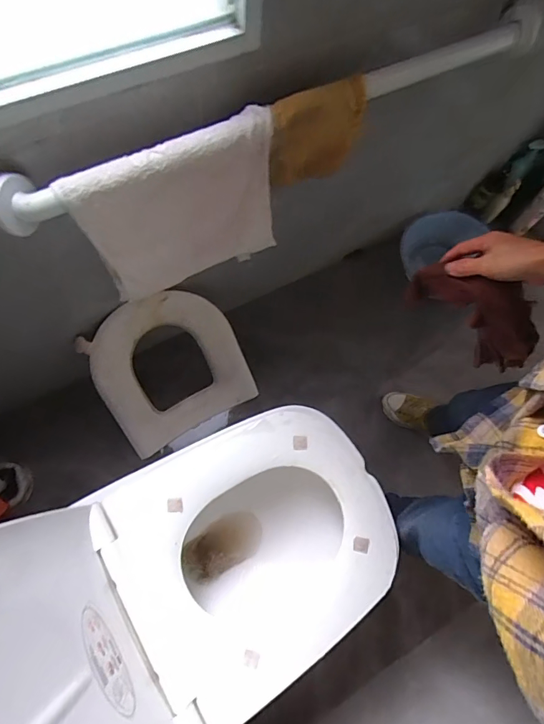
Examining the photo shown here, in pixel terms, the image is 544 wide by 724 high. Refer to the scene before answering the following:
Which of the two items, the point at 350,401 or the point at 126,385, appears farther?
the point at 350,401

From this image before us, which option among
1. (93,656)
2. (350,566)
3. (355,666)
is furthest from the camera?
(355,666)

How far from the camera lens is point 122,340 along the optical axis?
3.479ft

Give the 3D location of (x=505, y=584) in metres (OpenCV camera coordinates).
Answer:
(0.113, 0.108, 0.204)

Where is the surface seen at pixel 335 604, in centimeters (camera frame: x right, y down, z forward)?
(11.2, 42.6, 73.8)

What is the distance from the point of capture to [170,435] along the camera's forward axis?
1214 mm

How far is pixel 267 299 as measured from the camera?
1399 mm

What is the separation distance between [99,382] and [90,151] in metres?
0.623

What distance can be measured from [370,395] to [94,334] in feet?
2.852

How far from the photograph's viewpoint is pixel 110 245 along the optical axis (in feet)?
2.175

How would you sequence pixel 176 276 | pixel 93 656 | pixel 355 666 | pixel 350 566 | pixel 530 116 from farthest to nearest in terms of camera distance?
pixel 530 116 > pixel 355 666 > pixel 176 276 > pixel 350 566 > pixel 93 656

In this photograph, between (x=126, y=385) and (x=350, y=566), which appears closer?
(x=350, y=566)

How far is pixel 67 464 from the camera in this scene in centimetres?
125.5

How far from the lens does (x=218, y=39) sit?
56.8cm

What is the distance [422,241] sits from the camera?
1.508 m

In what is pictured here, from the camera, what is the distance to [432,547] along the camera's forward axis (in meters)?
0.679

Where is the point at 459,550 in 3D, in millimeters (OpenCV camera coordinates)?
(258, 260, 580)

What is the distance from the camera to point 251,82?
2.117 feet

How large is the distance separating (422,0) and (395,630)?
1482mm

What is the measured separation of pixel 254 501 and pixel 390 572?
1.076ft

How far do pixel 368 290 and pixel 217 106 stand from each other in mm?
949

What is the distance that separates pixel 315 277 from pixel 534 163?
0.814 m

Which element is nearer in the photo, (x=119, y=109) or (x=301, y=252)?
(x=119, y=109)
